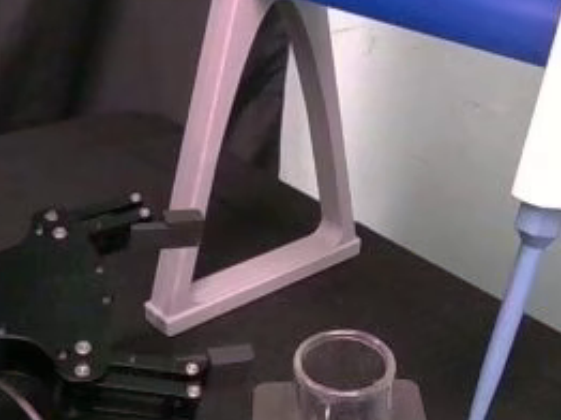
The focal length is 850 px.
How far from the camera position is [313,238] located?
1.978ft

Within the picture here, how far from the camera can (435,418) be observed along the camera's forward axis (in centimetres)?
46.1

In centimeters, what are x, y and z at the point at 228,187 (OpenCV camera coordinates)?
(-4.3, -1.9, 68.7)

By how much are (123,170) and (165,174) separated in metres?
0.037

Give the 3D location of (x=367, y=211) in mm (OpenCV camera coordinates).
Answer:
(109, 0, 1069)

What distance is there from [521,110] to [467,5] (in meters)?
0.516

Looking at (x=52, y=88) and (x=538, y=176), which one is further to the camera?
(x=52, y=88)

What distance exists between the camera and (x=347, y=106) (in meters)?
1.034

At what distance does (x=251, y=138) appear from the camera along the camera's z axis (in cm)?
94.6

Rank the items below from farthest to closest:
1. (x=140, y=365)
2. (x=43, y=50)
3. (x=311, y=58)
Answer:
(x=43, y=50)
(x=311, y=58)
(x=140, y=365)

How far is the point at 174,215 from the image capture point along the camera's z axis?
395 mm

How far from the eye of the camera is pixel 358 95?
101.4cm

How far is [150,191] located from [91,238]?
31.8cm

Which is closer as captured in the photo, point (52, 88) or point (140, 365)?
point (140, 365)

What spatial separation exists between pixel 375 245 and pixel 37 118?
0.359 meters

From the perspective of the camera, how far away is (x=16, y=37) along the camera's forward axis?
0.736 meters

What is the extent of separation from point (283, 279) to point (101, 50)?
0.368m

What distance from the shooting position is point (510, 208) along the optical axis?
899 millimetres

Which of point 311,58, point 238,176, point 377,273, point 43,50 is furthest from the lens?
point 43,50

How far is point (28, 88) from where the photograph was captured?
767 millimetres

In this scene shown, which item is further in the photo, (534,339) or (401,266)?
(401,266)

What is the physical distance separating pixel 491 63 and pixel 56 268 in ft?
2.046

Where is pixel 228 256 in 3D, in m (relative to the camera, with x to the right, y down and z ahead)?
(-0.037, 0.032, 0.603)
